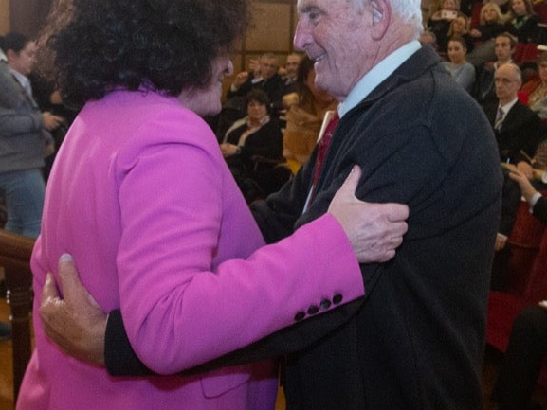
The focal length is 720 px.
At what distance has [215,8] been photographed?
104cm

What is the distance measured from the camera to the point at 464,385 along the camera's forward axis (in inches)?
41.4

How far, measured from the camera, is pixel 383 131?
0.92m

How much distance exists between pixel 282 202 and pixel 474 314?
44cm

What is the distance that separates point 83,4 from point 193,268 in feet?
1.39

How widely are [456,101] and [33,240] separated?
1.12 metres

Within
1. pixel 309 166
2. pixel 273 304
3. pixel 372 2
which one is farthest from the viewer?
pixel 309 166

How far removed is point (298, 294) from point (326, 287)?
0.03 metres

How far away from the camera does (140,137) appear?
93 centimetres

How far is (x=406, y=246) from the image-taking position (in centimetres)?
94

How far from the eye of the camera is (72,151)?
3.40ft

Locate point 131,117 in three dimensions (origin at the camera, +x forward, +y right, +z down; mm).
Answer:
(974, -180, -117)

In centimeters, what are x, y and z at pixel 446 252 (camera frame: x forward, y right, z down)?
(97, 24, 6)

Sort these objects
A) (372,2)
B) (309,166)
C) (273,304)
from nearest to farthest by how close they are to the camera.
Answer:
(273,304) < (372,2) < (309,166)

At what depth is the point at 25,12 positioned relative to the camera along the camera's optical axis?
269 inches

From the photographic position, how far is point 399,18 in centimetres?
104

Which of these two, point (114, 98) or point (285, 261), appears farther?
point (114, 98)

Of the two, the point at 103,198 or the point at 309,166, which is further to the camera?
the point at 309,166

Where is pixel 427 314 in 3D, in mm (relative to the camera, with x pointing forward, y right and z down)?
(980, 213, 149)

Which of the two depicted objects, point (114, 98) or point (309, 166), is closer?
point (114, 98)

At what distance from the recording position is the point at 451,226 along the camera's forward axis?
96cm

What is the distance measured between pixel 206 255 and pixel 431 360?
0.35 metres

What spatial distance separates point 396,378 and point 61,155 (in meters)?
0.56
